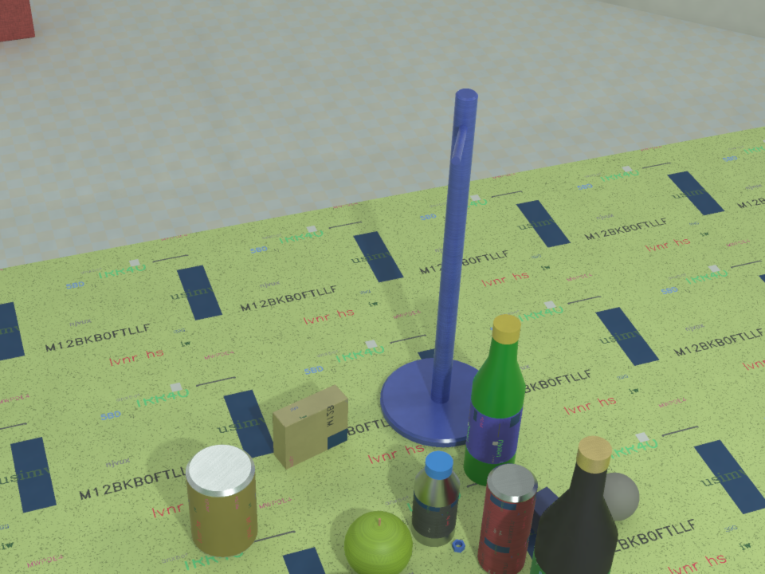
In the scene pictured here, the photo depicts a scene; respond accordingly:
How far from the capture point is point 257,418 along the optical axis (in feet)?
5.118

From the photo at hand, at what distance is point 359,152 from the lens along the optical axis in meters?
3.685

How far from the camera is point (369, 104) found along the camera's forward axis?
388.7 cm

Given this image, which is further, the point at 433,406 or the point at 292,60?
the point at 292,60

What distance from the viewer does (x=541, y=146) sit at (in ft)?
12.279

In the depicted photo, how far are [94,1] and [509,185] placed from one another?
278.4 centimetres

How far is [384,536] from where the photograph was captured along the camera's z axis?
4.402ft

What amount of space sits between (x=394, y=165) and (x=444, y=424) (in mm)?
2161

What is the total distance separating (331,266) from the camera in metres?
1.791

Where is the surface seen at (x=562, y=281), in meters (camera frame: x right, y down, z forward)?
(0.255, -0.008, 1.784)

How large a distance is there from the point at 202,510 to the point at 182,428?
21.3 cm

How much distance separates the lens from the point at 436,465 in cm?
135.8

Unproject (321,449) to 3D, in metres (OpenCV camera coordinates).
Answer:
(-0.073, 0.194, 1.514)

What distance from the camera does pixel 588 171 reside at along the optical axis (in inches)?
78.50

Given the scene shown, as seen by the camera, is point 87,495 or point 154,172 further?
point 154,172

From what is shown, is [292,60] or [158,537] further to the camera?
[292,60]

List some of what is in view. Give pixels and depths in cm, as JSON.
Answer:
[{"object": "bottle", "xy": [435, 501], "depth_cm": 136.6}]

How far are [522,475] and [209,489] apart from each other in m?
0.328
